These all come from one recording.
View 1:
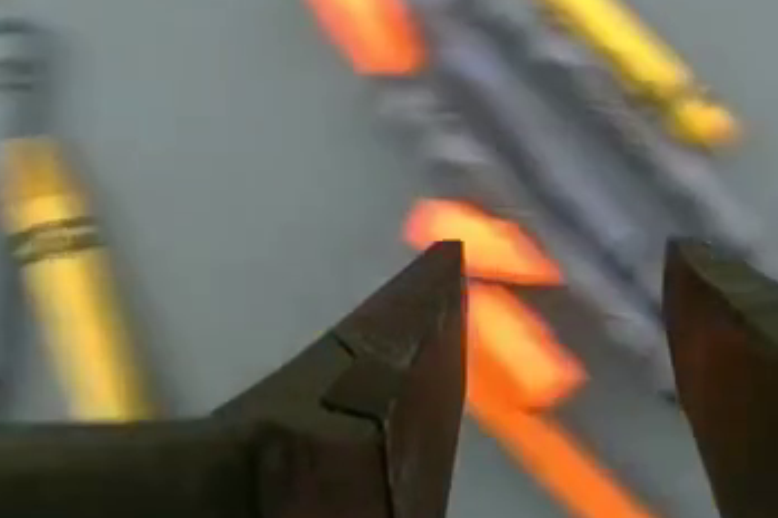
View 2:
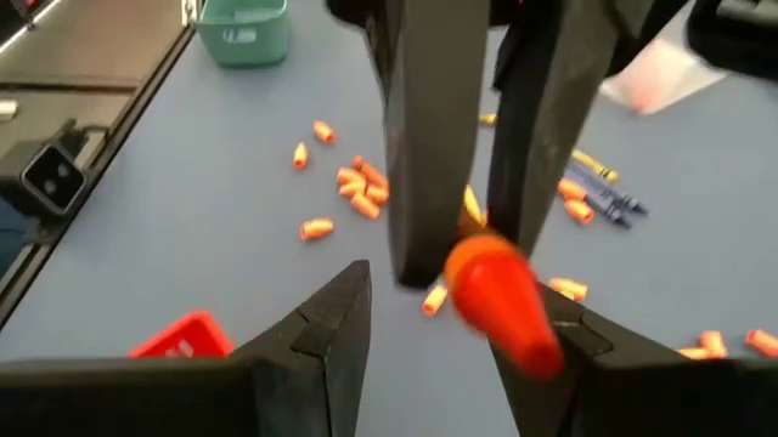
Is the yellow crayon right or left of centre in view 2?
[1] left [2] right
[2] right
